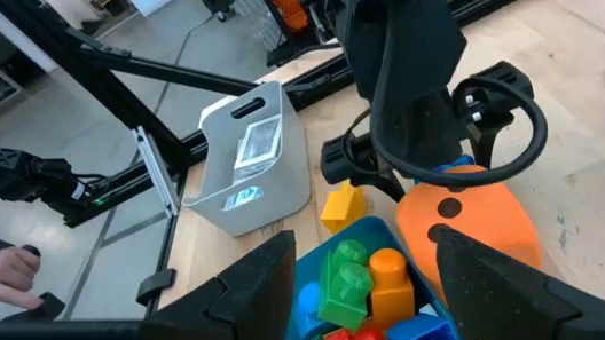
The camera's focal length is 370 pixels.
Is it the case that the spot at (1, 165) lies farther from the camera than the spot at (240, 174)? Yes.
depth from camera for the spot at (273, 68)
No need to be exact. ~2705 mm.
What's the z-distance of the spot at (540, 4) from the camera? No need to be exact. ~481 mm.
